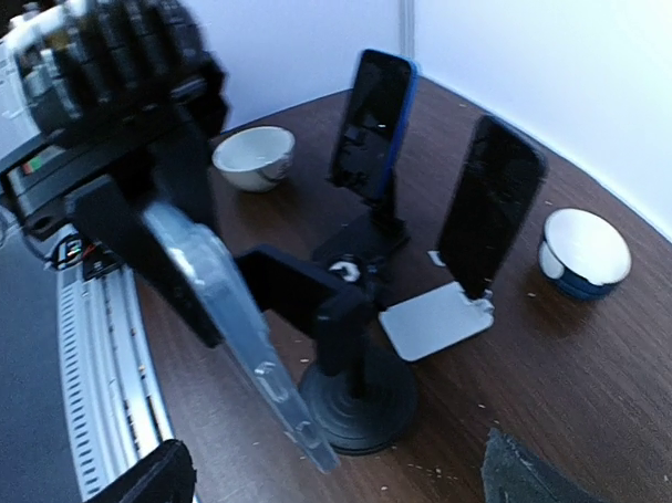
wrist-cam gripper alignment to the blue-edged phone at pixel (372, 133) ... Right: 1.4 inches, up: 2.5 inches
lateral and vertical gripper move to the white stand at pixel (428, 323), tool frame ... Right: 3.9 inches, down: 4.8 inches
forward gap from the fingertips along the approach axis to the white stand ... 10.2 inches
